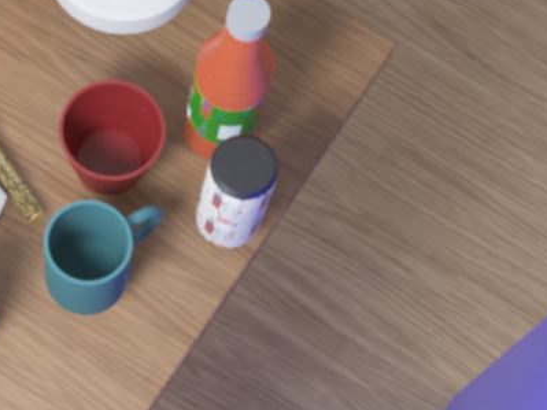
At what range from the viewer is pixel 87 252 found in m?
1.313

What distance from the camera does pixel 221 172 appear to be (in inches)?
47.70

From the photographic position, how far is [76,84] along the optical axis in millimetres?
1363

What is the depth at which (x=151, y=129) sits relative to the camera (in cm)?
130.6

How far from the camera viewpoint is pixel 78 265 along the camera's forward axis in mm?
1309

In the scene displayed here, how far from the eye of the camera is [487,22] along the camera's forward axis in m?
2.358

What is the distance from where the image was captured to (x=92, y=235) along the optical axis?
130.9cm

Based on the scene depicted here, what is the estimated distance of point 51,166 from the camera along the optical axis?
1.337m

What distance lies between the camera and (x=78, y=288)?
1224mm
